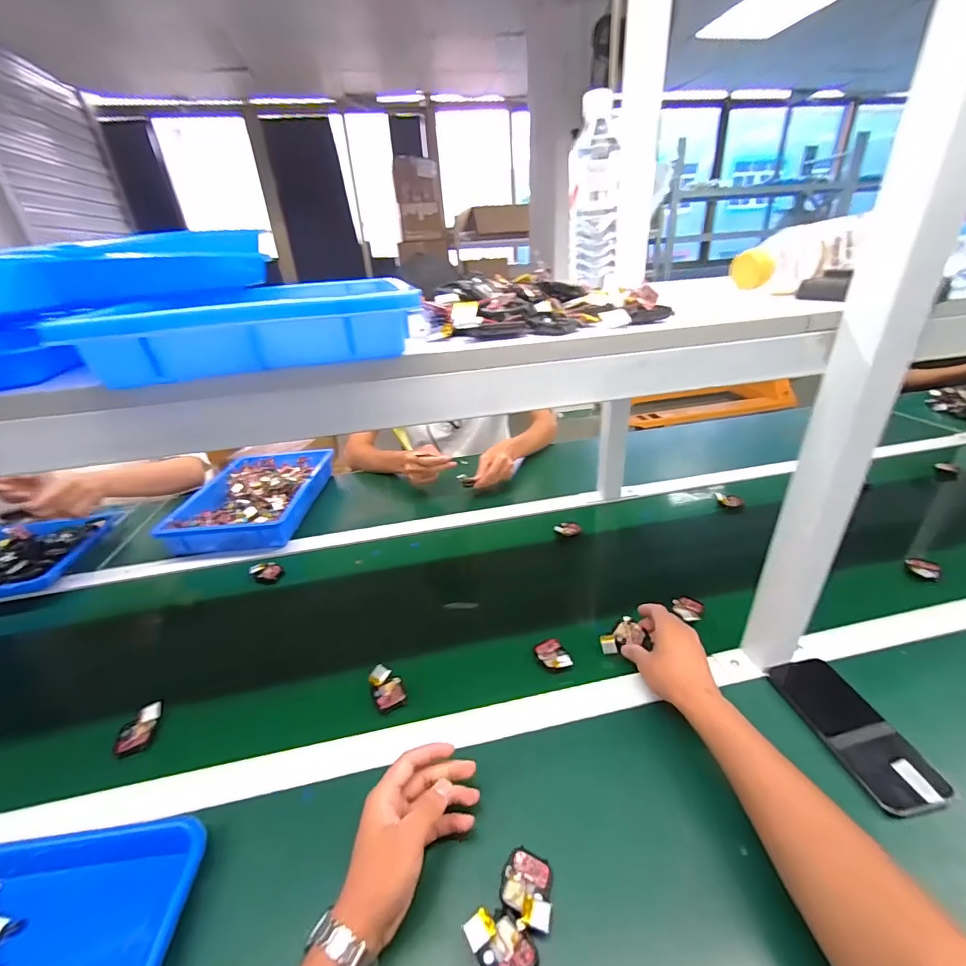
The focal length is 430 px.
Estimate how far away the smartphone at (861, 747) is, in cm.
46.5
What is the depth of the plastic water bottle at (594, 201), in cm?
55.6
